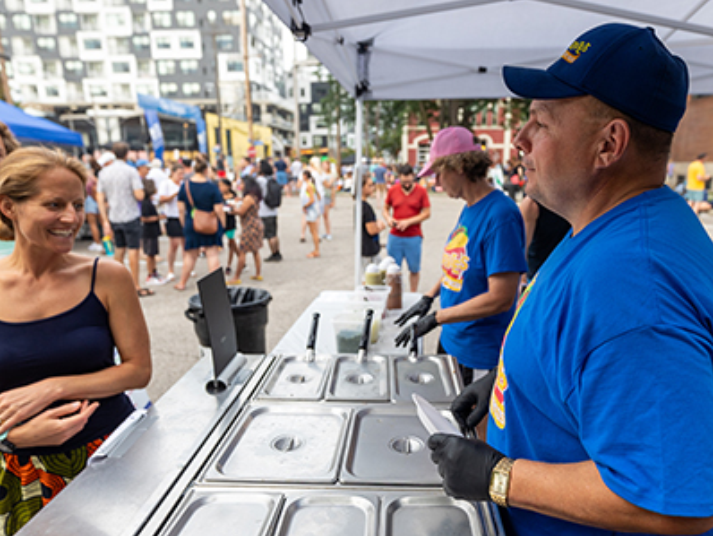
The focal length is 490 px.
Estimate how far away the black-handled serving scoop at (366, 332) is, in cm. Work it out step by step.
Edge pixels: (370, 309), (361, 363)
Real size parallel to the image plane ≈ 22.0 cm
Apparent size = √((370 - 361)² + (363 - 309)²) = 55 px
Distance = focal length × real size / apparent size = 490 × 22.0 / 55 = 196.0 cm
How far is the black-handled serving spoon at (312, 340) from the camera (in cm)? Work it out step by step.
Edge pixels: (314, 312), (309, 362)
Real size parallel to the image plane ≈ 19.8 cm
Apparent size = √((314 - 309)² + (362 - 312)²) = 50 px
Distance = focal length × real size / apparent size = 490 × 19.8 / 50 = 194.0 cm
